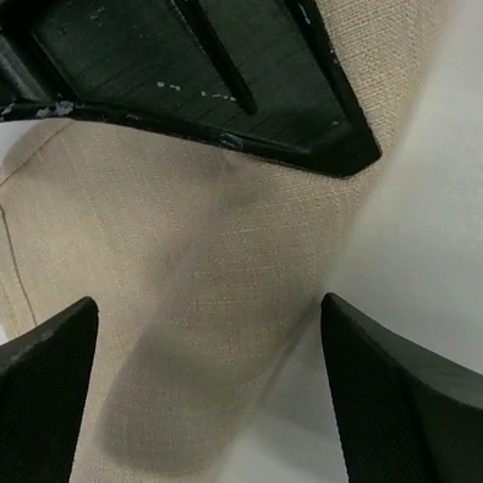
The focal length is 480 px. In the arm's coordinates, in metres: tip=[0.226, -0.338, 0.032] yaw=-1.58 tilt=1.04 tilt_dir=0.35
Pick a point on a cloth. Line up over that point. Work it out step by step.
Cloth: at (202, 248)
Going straight down, the gripper lands at: (206, 305)
Gap right in the image ≈ -0.001 m
Gap up in the image ≈ 0.017 m
Image right, in the arm's axes = (cos(yaw), sin(yaw)) = (cos(-1.58), sin(-1.58)) = (-0.009, -1.000)
Image up, in the arm's axes = (-sin(yaw), cos(yaw)) = (1.000, -0.009)
Move = gap right · image right + gap up · image up = -0.001 · (-0.009, -1.000) + 0.017 · (1.000, -0.009) = (0.017, 0.001) m
New position = tip + move = (0.226, -0.338) + (0.017, 0.001) = (0.243, -0.337) m
Distance to move = √(0.017² + 0.001²) = 0.017 m
Lined up before moving (within 0.02 m)? 0.017 < 0.02, so yes
